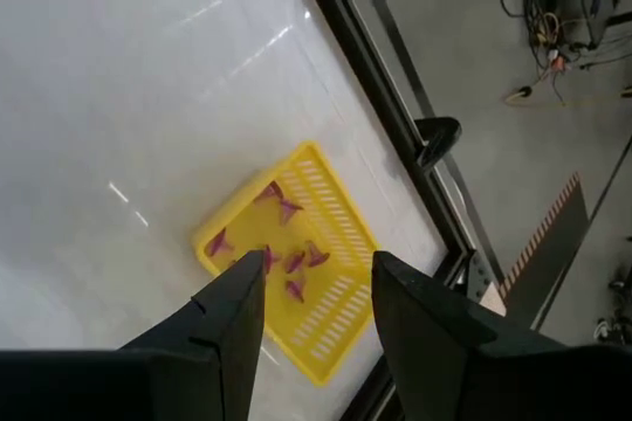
[INFO] remaining stroke from the fingertips to the yellow tray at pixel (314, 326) (centimetres): 17.5
